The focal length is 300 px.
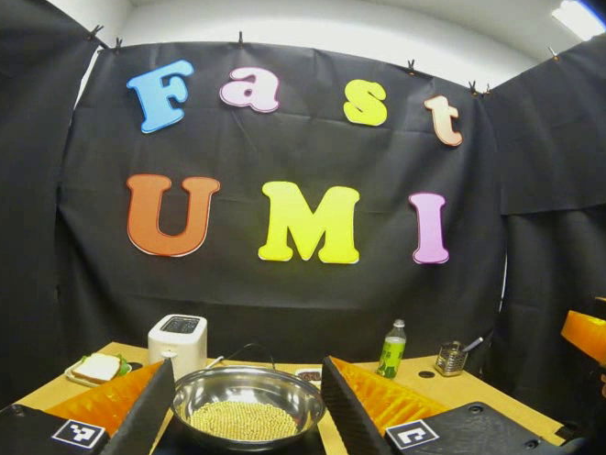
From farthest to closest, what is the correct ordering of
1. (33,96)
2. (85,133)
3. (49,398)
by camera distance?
(85,133), (33,96), (49,398)

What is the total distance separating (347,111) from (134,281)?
1021 mm

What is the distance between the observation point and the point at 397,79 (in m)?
1.09

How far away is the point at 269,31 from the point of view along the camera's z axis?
1.04m

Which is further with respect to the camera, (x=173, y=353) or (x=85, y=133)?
(x=85, y=133)

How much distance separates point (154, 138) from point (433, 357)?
1.30 m

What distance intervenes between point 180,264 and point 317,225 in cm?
46.9

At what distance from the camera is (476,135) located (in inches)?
43.46

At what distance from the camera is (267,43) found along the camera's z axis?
1.01 metres

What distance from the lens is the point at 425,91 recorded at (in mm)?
1099

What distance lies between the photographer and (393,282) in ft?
3.22

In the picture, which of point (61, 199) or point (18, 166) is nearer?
point (18, 166)

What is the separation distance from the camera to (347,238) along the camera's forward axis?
98.0cm

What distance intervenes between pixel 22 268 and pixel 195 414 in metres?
0.75

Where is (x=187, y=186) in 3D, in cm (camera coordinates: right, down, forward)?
(-37.1, -15.4, 89.1)

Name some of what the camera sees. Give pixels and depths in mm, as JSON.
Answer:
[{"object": "small metal cup", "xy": [452, 358], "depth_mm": 720}, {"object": "pot", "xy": [248, 408], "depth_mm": 465}, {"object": "sandwich", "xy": [98, 367], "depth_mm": 472}, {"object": "white toaster", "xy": [179, 343], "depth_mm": 547}]

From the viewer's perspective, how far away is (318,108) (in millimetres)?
1014

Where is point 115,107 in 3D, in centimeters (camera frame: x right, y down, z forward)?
(-68.4, -53.0, 85.5)
